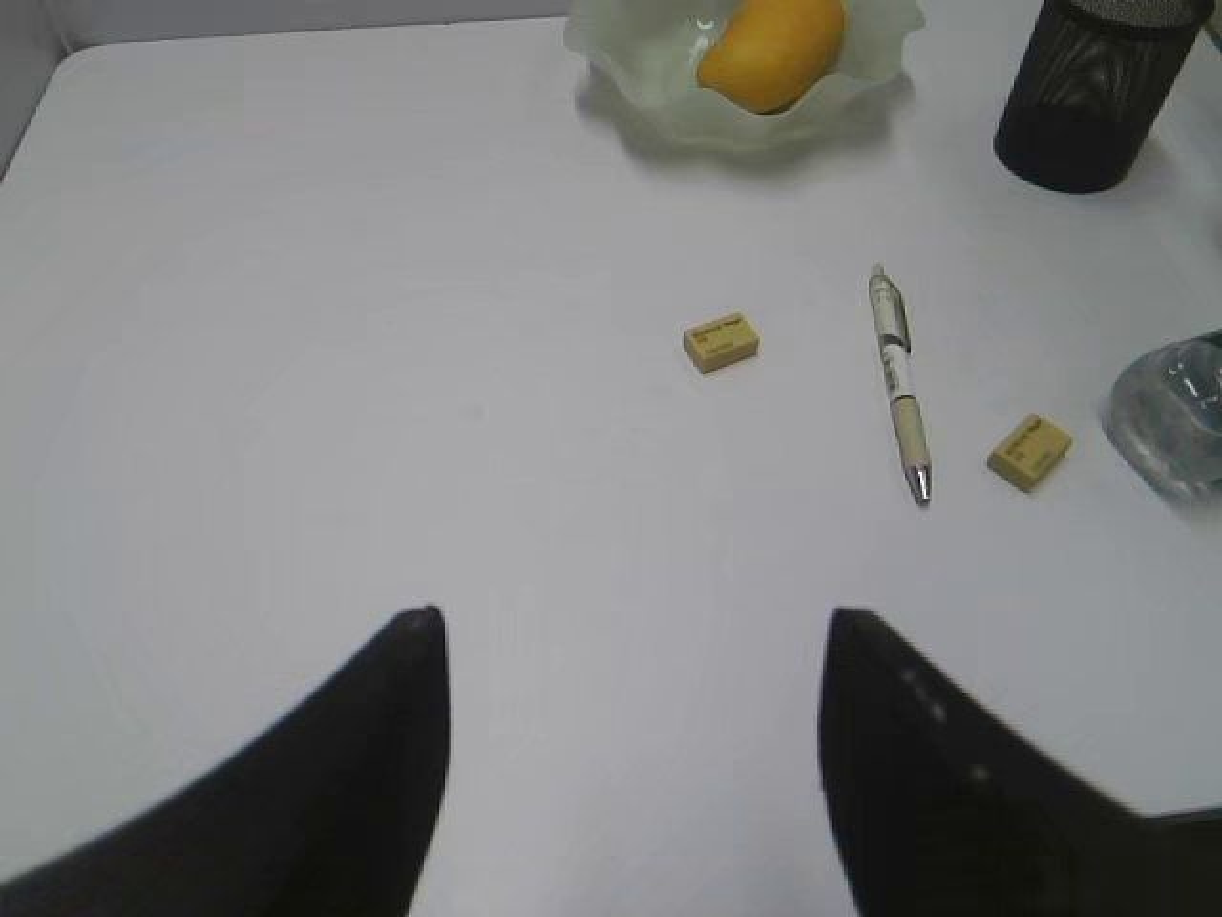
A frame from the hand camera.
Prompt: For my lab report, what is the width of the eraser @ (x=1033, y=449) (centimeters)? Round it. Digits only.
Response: 2

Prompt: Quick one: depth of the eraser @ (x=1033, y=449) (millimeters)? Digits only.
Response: 412

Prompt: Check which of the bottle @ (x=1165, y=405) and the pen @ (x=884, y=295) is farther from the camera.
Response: pen

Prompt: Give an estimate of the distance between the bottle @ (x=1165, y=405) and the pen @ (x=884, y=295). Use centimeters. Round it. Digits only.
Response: 14

